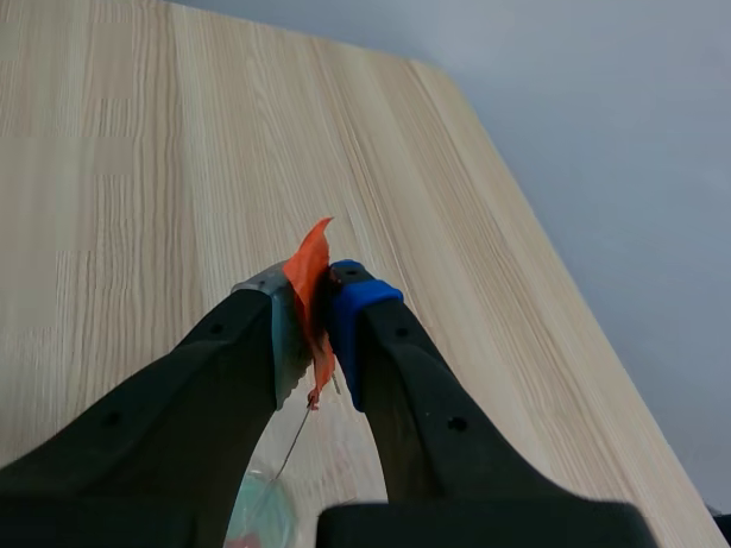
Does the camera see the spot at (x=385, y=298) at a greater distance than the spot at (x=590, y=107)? no
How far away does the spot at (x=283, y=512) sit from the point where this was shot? about 0.274 metres
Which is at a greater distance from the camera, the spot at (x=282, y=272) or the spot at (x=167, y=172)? the spot at (x=167, y=172)
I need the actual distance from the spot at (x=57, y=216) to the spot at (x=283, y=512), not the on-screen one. about 0.256 metres
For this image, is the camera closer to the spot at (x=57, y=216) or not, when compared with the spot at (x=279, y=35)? yes
